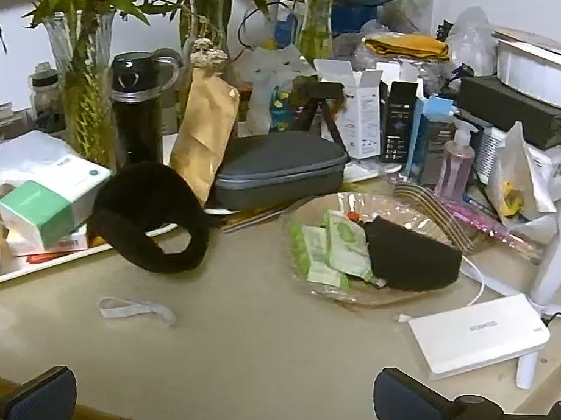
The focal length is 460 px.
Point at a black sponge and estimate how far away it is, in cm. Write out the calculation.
Pixel: (407, 259)
Endpoints: (395, 288), (418, 232)
Apparent size = sqrt((418 - 395)^2 + (288 - 232)^2) = 61 px
Actual size ≈ 7.2 cm
Depth = focal length * actual size / apparent size = 460 * 7.2 / 61 = 54.3 cm
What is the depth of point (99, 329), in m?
0.492
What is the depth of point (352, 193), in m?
0.672
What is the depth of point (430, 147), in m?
0.706
